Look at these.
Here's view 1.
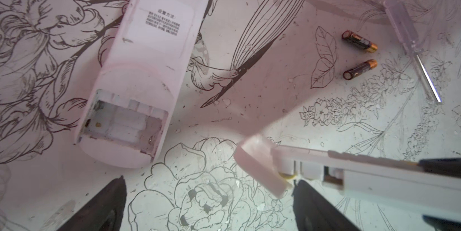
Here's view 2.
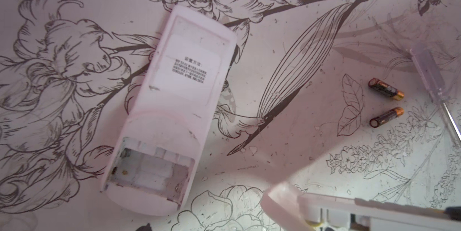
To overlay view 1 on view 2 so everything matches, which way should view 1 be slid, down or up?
Down.
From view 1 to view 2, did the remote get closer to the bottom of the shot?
Yes.
